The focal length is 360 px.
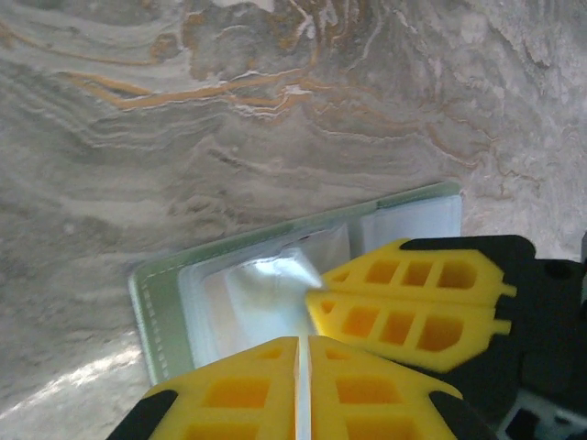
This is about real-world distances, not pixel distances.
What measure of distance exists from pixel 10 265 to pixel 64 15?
0.064 meters

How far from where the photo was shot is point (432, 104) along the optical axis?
17.4 centimetres

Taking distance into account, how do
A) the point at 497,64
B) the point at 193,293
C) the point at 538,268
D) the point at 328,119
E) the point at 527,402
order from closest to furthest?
1. the point at 527,402
2. the point at 538,268
3. the point at 193,293
4. the point at 328,119
5. the point at 497,64

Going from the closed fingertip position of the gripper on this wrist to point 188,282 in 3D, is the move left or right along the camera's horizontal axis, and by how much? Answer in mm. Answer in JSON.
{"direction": "left", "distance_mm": 37}

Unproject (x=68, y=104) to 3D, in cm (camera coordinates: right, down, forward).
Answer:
(-5.9, -3.0, 9.1)

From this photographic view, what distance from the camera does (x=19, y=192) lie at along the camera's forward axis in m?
0.088

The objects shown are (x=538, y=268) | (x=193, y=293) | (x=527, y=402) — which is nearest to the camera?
(x=527, y=402)

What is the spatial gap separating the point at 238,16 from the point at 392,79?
7.3 cm

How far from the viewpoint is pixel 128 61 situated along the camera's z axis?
9.8 cm

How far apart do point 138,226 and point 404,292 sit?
0.263 ft

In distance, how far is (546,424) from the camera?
2.89 inches

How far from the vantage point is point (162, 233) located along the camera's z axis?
4.32 inches

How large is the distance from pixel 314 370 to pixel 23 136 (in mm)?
88

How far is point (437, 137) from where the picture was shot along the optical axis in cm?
18.0

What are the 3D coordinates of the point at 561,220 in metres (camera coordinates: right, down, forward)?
(0.213, 0.000, 0.287)

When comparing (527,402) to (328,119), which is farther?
(328,119)

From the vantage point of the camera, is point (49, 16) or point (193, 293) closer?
point (49, 16)

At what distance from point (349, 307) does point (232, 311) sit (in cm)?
4.1

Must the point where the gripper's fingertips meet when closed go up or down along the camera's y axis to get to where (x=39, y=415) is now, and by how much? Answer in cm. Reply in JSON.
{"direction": "down", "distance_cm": 1.8}

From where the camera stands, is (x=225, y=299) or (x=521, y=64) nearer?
(x=225, y=299)

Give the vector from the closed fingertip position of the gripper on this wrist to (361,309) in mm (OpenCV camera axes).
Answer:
(18, -8, 16)

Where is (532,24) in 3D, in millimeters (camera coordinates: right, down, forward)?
(144, -120, 218)

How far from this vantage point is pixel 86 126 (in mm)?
94

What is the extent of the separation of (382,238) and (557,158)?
193mm

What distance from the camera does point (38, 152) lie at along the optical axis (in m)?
0.089

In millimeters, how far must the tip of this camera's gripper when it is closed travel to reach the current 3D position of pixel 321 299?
30

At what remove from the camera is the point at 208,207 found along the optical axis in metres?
0.117
